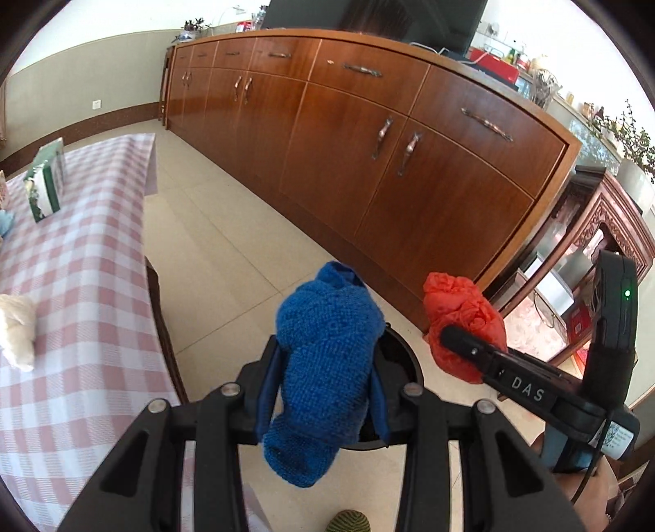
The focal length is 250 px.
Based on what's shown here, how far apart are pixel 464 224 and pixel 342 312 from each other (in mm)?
593

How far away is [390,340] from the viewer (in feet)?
1.459

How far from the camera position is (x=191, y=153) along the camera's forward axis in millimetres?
1262

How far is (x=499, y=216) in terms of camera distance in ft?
1.567

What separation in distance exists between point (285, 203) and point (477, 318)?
0.907 m

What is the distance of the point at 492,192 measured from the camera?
46.5 cm

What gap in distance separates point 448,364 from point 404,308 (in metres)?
0.661

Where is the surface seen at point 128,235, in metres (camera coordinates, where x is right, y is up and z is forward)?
(-0.174, 0.039, 0.176)

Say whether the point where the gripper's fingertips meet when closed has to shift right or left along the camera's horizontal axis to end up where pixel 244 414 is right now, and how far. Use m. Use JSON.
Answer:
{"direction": "left", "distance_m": 0.024}

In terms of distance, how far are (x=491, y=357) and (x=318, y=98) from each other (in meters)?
0.829

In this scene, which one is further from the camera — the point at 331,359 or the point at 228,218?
the point at 228,218

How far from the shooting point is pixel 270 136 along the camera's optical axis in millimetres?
856

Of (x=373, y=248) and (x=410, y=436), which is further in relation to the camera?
(x=373, y=248)

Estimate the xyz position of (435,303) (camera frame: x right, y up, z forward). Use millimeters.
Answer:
(94, -20, 187)

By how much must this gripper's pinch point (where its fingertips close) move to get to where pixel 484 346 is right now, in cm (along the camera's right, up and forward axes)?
(10.7, -0.9, 0.2)

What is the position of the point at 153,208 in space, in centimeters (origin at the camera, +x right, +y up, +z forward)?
(-69.1, 29.5, 84.4)

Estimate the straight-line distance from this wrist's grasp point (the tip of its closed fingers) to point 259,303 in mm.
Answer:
594

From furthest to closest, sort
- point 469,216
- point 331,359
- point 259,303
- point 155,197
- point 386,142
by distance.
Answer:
1. point 155,197
2. point 259,303
3. point 386,142
4. point 469,216
5. point 331,359

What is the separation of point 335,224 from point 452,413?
0.809 metres

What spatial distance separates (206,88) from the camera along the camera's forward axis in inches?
38.67

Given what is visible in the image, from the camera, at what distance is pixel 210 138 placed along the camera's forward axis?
3.736 ft

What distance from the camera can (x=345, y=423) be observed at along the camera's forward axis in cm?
8.9

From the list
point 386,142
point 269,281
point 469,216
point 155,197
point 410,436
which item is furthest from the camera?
point 155,197

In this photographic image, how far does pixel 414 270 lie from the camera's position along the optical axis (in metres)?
0.711

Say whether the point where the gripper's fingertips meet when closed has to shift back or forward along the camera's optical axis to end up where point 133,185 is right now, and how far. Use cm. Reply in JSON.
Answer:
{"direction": "forward", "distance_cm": 9.5}

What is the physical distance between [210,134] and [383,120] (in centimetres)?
102.8
